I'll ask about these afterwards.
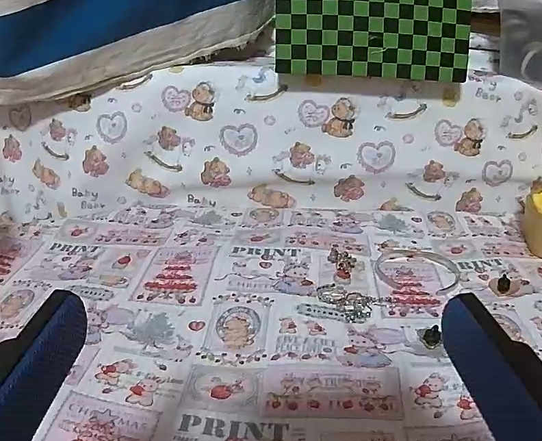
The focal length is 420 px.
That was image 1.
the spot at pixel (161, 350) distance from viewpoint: 0.242 m.
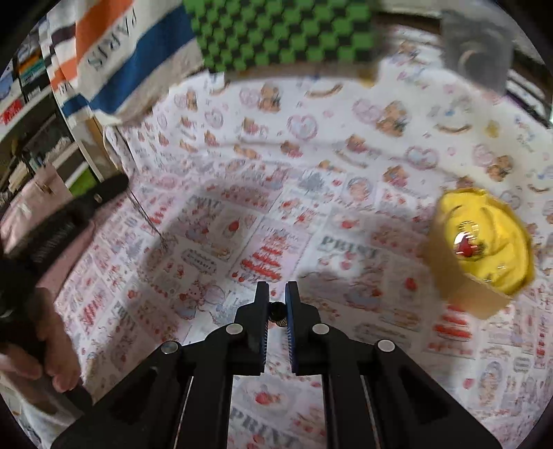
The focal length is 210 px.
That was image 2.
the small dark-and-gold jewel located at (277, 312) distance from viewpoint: 0.119 m.
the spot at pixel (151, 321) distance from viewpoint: 0.164 m.
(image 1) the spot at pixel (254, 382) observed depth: 0.219 m.
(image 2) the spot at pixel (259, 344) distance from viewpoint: 0.075 m.
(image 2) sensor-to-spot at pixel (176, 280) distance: 0.187 m.
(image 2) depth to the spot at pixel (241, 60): 0.157 m.
